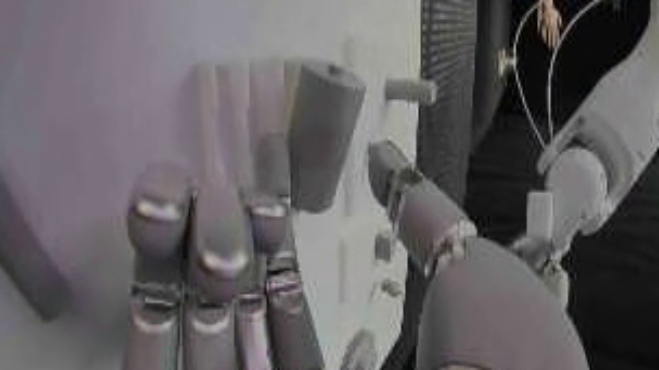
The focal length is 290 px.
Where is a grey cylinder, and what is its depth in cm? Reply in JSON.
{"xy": [326, 107], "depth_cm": 13.2}
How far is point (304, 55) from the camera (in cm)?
16.1
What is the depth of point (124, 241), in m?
0.102
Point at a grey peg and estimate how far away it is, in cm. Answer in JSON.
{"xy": [417, 91], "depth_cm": 22.0}
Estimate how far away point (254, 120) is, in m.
0.142
